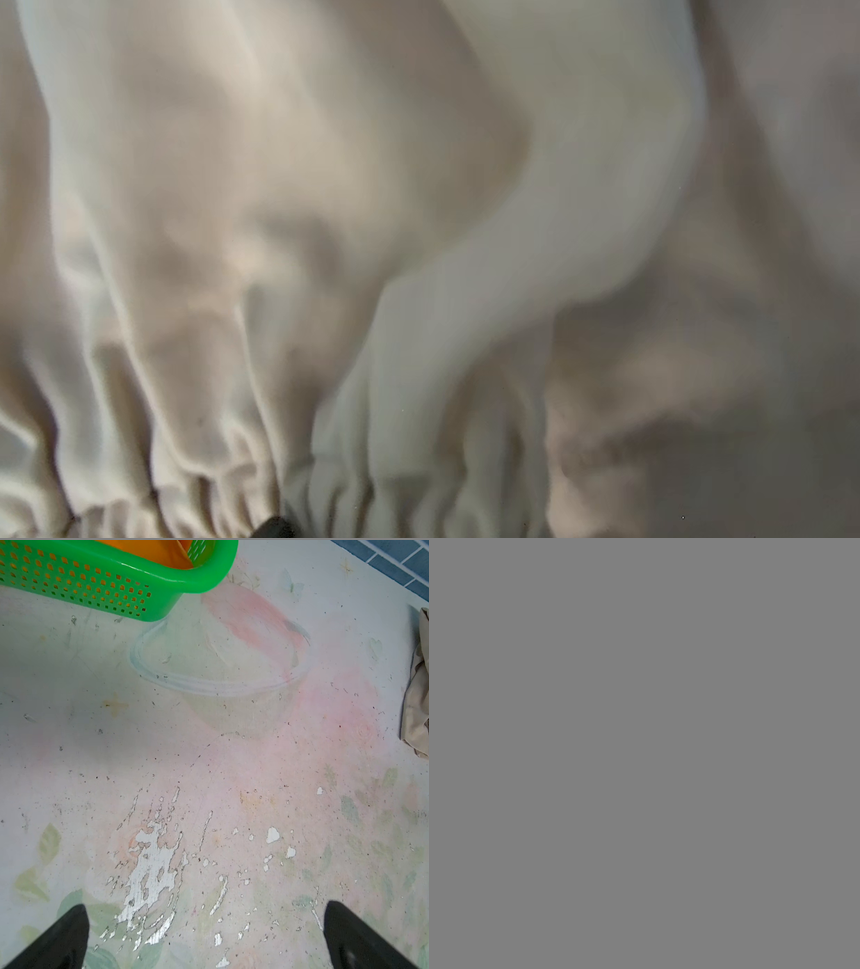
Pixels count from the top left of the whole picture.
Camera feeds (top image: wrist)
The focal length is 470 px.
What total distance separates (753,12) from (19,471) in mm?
171

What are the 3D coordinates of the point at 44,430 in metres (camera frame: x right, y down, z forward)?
(-0.085, 0.033, 0.115)

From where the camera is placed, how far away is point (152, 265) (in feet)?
0.321

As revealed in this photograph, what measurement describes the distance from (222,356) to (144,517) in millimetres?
38

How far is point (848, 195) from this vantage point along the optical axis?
0.073m

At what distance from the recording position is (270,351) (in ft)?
0.298

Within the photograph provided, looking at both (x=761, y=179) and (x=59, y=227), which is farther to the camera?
(x=59, y=227)

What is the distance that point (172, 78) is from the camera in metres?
0.093

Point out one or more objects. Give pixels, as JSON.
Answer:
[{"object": "waistband", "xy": [420, 525]}]

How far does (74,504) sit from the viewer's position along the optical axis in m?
0.114

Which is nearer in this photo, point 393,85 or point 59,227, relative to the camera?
point 393,85

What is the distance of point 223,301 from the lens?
0.323 ft

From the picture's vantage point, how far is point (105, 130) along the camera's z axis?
0.310ft

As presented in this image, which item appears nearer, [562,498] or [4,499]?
[562,498]

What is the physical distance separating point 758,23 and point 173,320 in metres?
0.120

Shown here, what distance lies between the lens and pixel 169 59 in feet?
0.302

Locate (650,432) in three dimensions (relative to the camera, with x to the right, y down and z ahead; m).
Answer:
(0.042, 0.029, 0.085)

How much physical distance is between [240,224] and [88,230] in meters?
0.031
